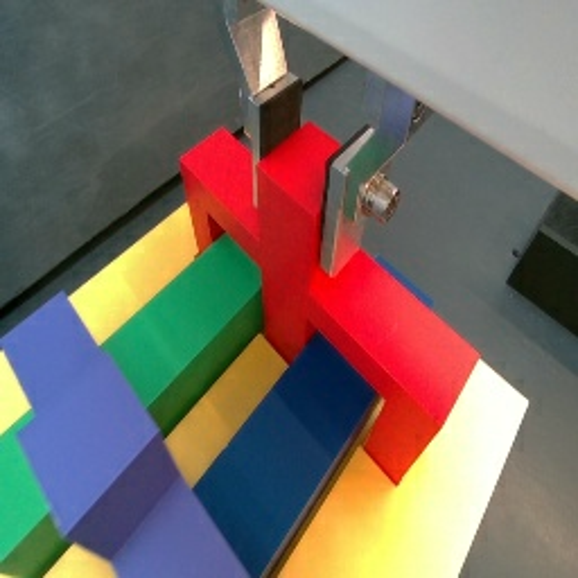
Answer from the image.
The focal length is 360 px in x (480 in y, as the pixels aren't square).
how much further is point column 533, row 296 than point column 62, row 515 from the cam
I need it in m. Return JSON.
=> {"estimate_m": 0.193}
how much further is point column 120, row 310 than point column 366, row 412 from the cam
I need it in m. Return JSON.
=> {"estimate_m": 0.056}
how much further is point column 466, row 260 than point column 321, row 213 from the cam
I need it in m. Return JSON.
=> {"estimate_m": 0.182}
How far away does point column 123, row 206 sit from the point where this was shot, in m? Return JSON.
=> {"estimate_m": 0.315}
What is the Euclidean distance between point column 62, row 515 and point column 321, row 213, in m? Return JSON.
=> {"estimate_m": 0.106}
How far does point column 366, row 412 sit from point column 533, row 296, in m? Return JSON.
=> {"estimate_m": 0.216}
